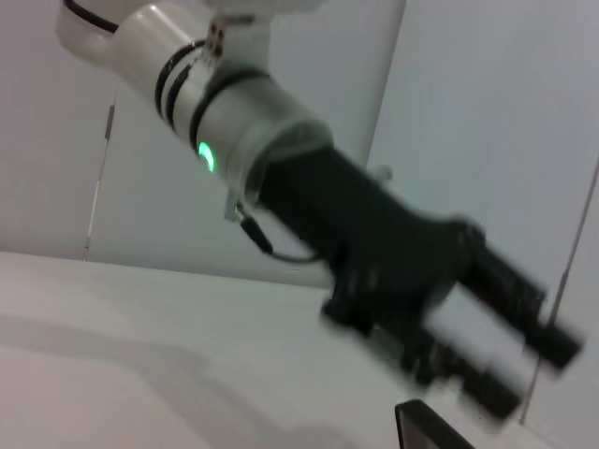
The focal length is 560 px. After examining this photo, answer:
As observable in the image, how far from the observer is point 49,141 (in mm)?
716

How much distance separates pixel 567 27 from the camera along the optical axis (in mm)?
615

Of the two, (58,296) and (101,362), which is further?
(58,296)

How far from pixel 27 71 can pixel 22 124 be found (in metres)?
0.06

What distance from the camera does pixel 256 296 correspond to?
0.82 meters

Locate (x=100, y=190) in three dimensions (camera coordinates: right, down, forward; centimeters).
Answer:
(-27.3, -4.8, 75.9)

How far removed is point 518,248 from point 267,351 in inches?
11.82

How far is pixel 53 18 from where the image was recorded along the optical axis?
0.69 m

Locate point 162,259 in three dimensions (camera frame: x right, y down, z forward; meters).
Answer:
(-0.207, 0.048, 0.821)

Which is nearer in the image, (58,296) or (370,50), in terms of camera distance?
(58,296)

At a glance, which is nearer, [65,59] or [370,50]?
[65,59]

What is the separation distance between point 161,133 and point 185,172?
0.06 metres

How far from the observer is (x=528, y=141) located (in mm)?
639

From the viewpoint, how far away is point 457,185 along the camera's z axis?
0.72 m

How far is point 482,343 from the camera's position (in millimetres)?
651

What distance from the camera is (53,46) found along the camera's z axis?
692mm

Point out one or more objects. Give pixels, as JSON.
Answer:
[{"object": "case", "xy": [421, 426]}]

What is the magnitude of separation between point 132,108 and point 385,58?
397 mm
